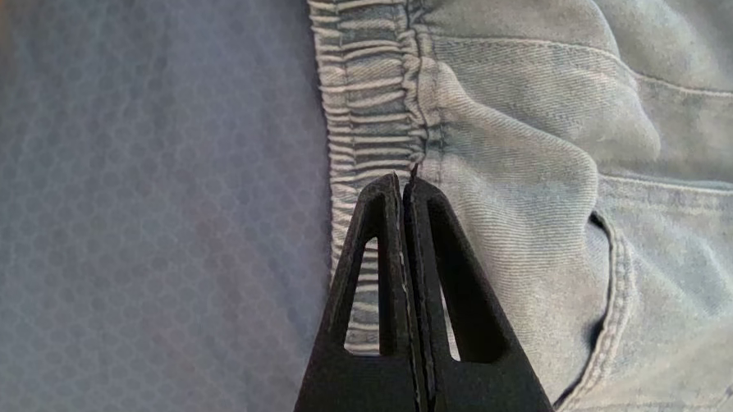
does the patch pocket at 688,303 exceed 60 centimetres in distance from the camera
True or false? false
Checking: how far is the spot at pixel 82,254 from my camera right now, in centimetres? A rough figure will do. about 21 centimetres
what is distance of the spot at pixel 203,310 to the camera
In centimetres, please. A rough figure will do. about 22 centimetres
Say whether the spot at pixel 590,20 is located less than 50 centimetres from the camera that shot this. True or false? true
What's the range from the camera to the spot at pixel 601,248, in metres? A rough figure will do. about 0.22 metres
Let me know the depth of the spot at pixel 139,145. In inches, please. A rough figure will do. about 8 inches
